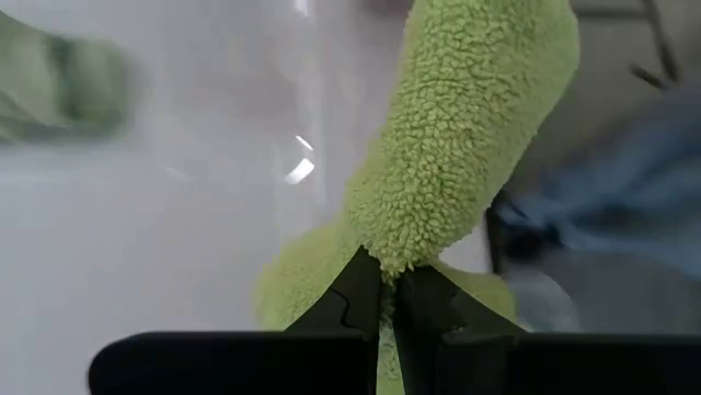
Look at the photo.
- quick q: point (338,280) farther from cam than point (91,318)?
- no
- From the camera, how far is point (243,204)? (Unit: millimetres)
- 472 mm
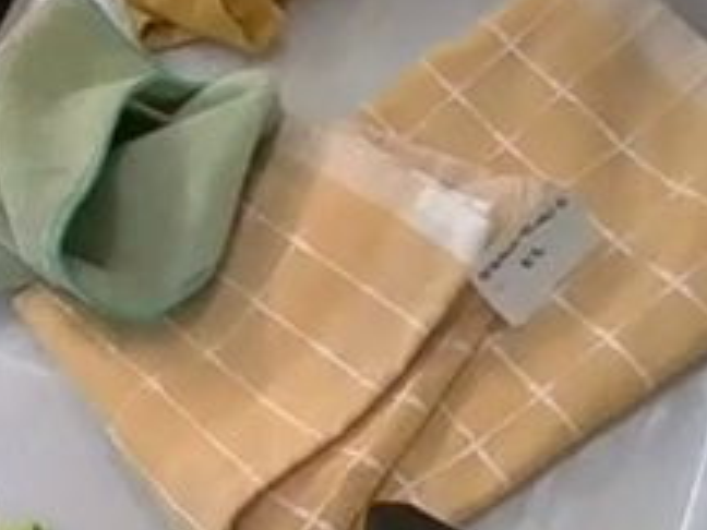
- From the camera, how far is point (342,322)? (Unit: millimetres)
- 453 mm
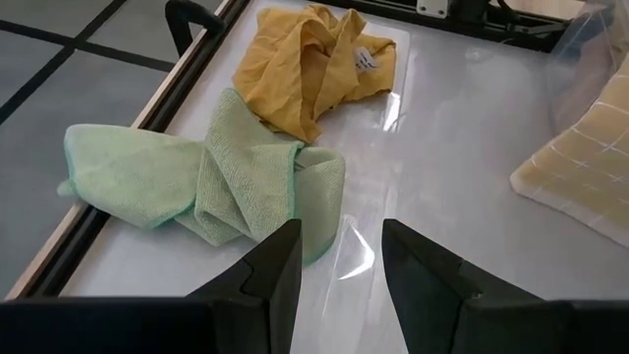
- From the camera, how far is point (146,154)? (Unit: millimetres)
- 343 mm
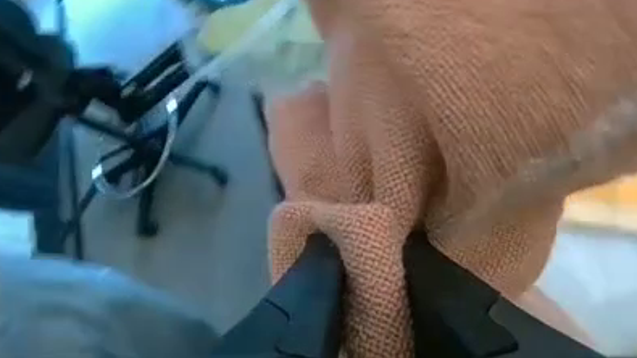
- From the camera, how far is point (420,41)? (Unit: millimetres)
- 92 mm
